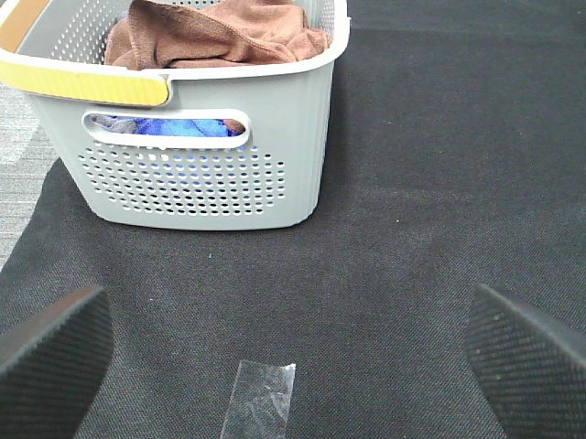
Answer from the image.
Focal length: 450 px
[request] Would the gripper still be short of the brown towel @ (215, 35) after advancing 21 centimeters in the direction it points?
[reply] Yes
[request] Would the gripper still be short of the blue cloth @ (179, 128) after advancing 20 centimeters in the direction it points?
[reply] Yes
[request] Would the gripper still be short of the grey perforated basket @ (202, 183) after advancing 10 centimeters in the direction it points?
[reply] Yes
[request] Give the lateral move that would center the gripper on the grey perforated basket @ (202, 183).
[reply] Estimate: 70 millimeters left.
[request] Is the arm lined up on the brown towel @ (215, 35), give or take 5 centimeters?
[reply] No
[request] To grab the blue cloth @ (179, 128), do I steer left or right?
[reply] I'd say left.
